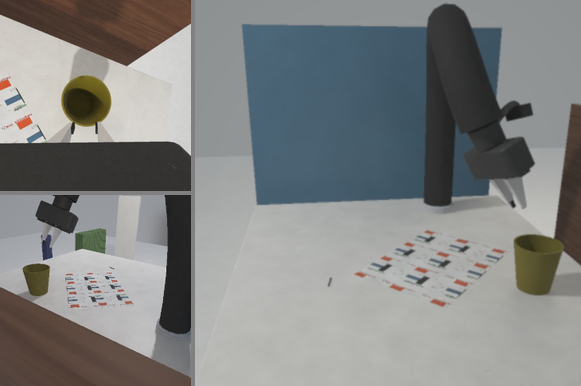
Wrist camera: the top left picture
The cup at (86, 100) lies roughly 17 cm from the fingertips.
